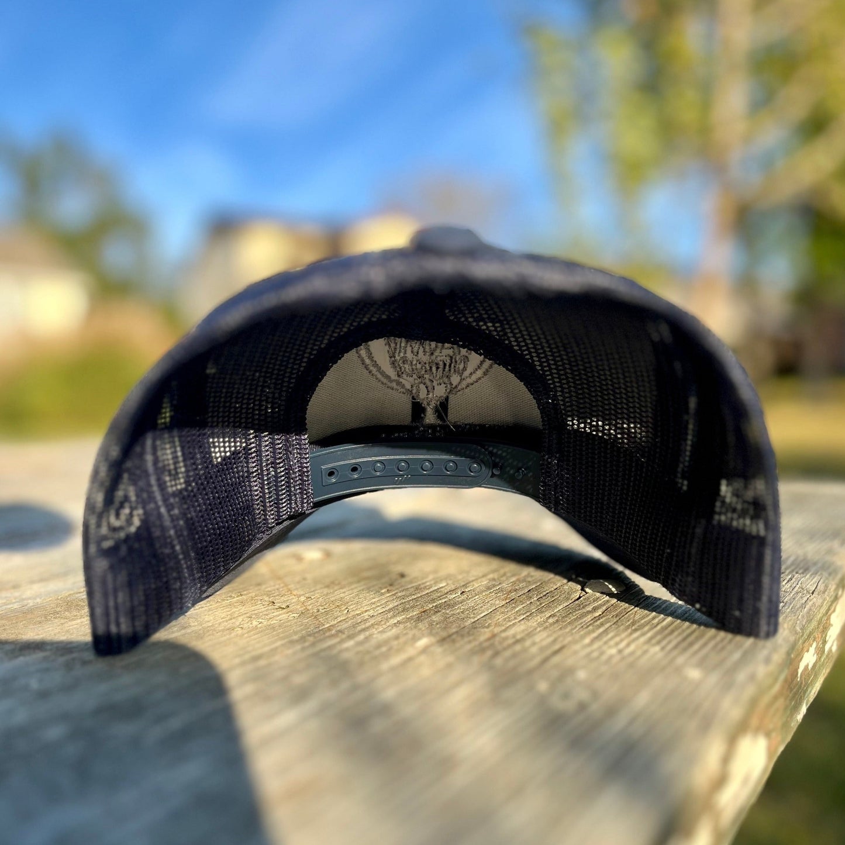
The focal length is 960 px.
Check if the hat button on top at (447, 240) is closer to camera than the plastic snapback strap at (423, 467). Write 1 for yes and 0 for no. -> 1
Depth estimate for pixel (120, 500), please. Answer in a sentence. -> The picture puts pixel (120, 500) at a depth of 241 millimetres.
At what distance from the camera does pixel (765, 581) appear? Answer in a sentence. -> The range from the camera to pixel (765, 581) is 240 millimetres.
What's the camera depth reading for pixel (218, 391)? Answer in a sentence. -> Seen from the camera, pixel (218, 391) lies at a depth of 264 millimetres.
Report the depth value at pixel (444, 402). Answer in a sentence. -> The distance from the camera to pixel (444, 402) comes out to 299 millimetres.
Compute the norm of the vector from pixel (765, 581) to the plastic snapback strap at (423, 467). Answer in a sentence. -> The plastic snapback strap at (423, 467) lies at a distance from pixel (765, 581) of about 105 millimetres.
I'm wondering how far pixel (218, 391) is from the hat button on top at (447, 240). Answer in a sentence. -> distance from the hat button on top at (447, 240) to pixel (218, 391) is roughly 86 millimetres
